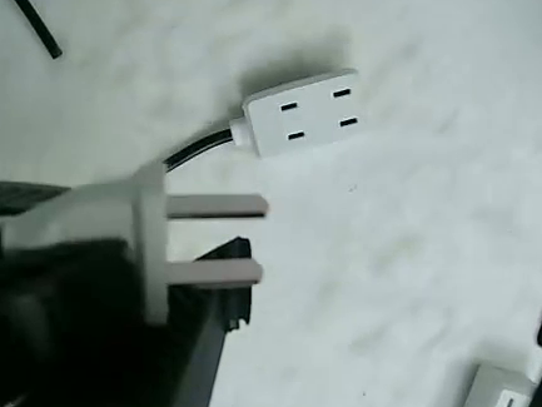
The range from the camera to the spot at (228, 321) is 124 mm.
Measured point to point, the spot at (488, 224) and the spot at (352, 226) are 66 mm apart.
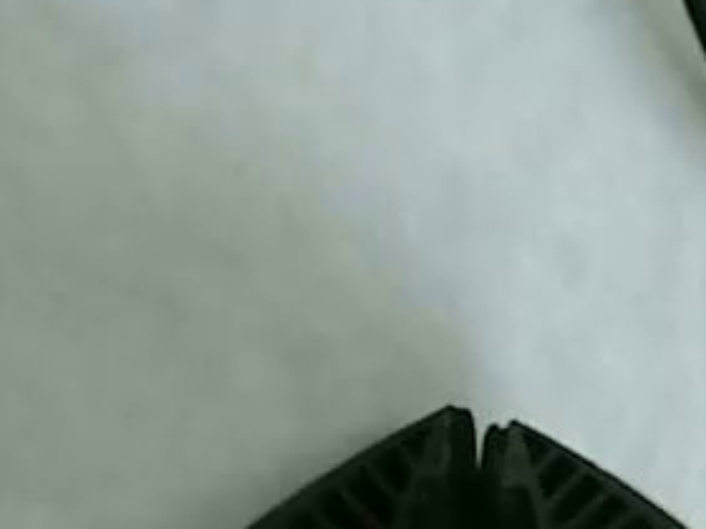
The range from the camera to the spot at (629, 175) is 130 mm.
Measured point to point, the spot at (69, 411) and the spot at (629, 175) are 69 mm apart.
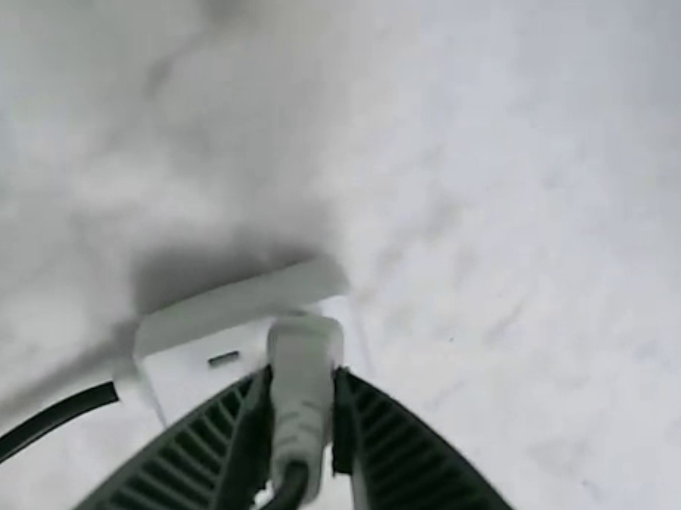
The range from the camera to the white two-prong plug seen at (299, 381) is 124 mm.
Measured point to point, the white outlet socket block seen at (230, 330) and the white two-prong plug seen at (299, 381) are 32 mm apart.
